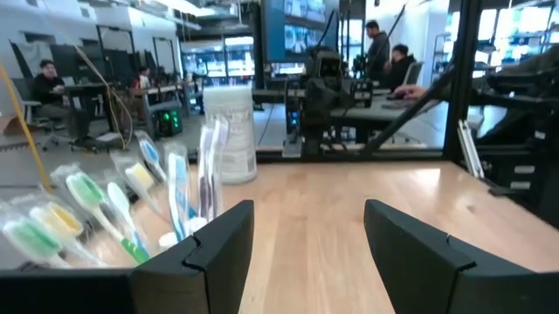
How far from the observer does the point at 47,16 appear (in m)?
4.339

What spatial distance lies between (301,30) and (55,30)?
498.6 centimetres

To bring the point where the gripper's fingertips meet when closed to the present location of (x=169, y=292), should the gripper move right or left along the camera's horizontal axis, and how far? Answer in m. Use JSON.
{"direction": "left", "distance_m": 0.028}

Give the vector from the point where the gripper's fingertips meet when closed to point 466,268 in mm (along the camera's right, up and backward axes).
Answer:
(28, -3, 51)

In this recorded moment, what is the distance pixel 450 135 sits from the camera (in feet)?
2.324

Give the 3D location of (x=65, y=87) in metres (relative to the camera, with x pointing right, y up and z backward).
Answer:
(-3.073, 1.023, -3.970)

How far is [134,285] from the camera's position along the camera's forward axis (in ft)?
0.118

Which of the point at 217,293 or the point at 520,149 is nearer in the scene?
the point at 217,293

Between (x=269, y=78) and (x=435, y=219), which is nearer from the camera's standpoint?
(x=435, y=219)

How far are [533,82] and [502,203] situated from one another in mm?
416

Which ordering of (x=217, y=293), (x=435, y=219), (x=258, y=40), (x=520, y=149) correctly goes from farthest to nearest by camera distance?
1. (x=258, y=40)
2. (x=520, y=149)
3. (x=435, y=219)
4. (x=217, y=293)

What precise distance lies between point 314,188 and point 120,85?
183.62 inches

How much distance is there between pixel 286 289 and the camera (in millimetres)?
326

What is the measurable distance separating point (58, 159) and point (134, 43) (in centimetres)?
230.4

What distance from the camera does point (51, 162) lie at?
373.0cm

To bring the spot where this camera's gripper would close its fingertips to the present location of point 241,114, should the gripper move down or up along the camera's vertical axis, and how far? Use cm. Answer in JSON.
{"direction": "up", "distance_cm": 11.4}

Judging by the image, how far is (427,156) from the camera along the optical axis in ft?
2.393

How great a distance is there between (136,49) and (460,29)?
5407 mm

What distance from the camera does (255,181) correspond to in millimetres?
650

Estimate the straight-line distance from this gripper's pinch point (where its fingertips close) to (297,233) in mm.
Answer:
343

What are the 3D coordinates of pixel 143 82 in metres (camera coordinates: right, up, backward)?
(-2.278, 1.276, -4.641)

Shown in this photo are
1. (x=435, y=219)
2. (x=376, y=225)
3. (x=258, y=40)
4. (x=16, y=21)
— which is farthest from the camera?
(x=16, y=21)

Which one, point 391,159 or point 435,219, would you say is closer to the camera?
point 435,219

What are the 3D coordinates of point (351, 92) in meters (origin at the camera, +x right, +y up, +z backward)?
(0.141, 0.136, -0.574)

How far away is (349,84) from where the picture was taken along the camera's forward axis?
1.830ft

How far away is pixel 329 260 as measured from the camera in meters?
0.373

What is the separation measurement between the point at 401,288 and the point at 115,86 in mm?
5032
